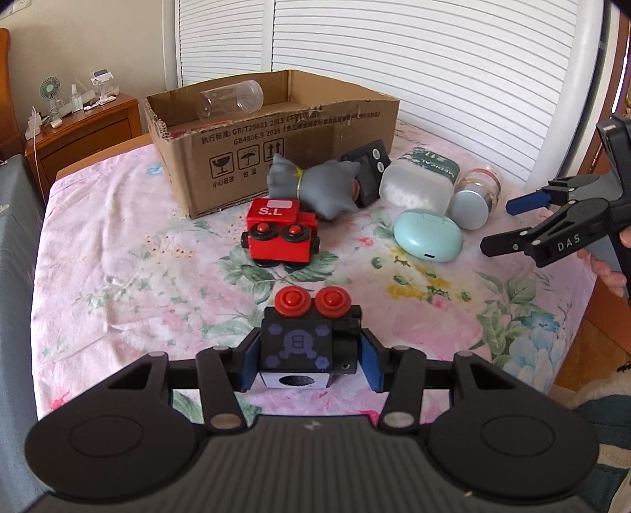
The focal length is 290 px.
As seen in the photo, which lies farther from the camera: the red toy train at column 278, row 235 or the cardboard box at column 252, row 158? cardboard box
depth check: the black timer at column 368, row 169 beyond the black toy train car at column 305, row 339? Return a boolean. True
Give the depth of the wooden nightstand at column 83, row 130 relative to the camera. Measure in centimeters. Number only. 71.0
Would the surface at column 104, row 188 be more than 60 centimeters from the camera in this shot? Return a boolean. False
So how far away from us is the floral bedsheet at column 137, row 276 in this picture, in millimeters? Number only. 189
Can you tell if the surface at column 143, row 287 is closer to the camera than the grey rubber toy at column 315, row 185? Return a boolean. True
